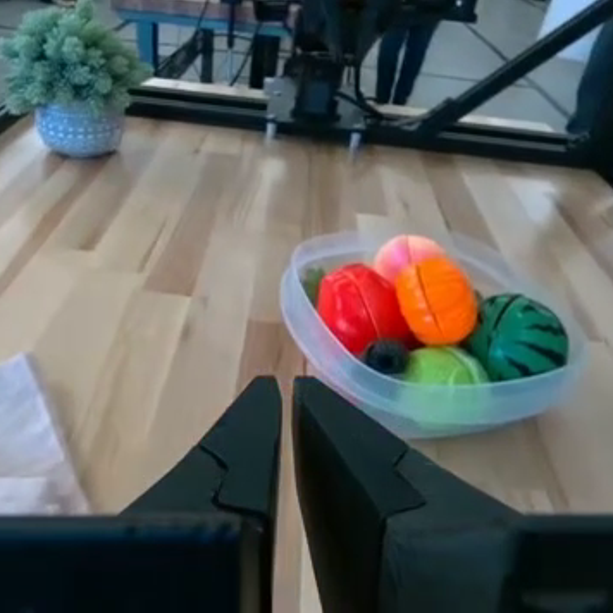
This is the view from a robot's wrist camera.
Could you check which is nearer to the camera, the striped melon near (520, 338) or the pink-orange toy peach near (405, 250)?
the striped melon

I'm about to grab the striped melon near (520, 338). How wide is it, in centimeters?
roughly 5.3cm

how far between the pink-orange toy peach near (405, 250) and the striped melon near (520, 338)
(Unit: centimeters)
roughly 9.0cm

